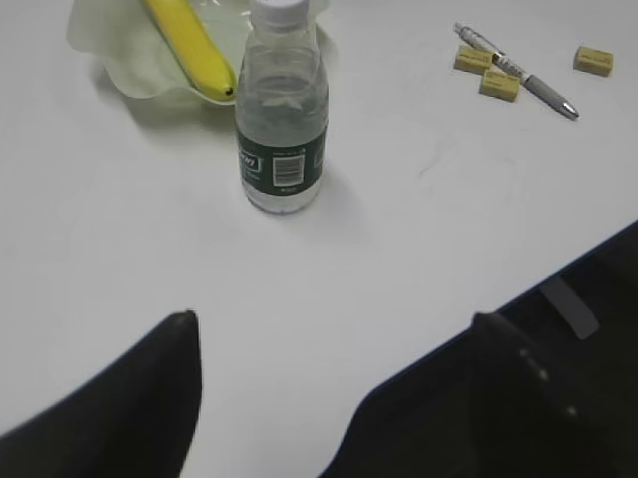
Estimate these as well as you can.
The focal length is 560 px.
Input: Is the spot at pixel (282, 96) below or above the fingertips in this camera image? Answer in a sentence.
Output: The spot at pixel (282, 96) appears above the fingertips in the camera image.
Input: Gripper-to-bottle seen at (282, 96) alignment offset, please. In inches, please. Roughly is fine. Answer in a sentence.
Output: To point right at the bottle seen at (282, 96), I need to shift 1 inch left and 1 inch up.
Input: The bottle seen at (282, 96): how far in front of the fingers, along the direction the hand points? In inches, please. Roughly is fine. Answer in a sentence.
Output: Moving straight along its axis, the tool tip reaches the level of the bottle seen at (282, 96) after 9 inches.
